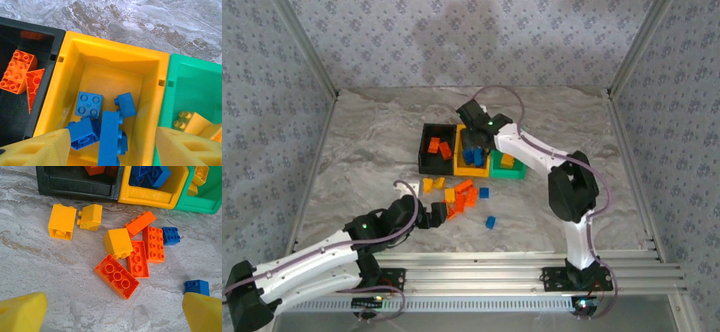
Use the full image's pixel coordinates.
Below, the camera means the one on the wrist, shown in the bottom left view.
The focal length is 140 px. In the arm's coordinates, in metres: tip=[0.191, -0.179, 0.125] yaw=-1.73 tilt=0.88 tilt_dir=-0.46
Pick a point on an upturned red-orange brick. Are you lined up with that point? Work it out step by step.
Upturned red-orange brick: pixel (116, 275)
Going straight down, the gripper lands at: (88, 301)
Gap right in the image ~ 0.038 m
Gap up in the image ~ 0.036 m
Image right, in the arm's axes = (cos(yaw), sin(yaw)) = (cos(-1.73), sin(-1.73)) = (-0.159, -0.987)
Image up, in the arm's axes = (-sin(yaw), cos(yaw)) = (0.987, -0.159)
Move = gap right * image right + gap up * image up = 0.038 * (-0.159, -0.987) + 0.036 * (0.987, -0.159) = (0.029, -0.043) m
Target = tip + move = (0.191, -0.179) + (0.029, -0.043) = (0.220, -0.222) m
Length of the move = sqrt(0.029**2 + (-0.043)**2) = 0.052 m
Lined up (within 0.02 m)? 0.052 >= 0.02, so no
